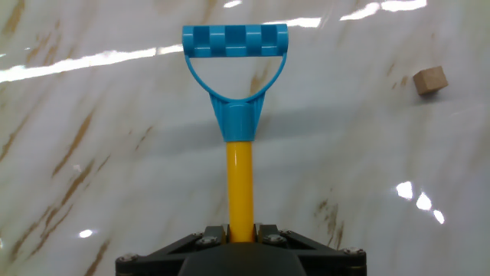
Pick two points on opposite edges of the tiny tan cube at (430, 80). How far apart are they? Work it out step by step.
Real size: about 2.1 cm
Edge pixels: (426, 69), (434, 91)
Apparent size = sqrt((434 - 426)^2 + (91 - 69)^2) = 23 px
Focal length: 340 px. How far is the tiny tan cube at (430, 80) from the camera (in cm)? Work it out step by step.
Distance from the camera = focal length * real size / apparent size = 340 * 2.1 / 23 = 31.0 cm
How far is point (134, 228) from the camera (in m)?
0.33
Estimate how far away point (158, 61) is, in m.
0.35
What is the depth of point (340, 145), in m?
0.33
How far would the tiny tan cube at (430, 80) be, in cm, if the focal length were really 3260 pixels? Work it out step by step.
Distance from the camera = focal length * real size / apparent size = 3260 * 2.1 / 23 = 297.7 cm
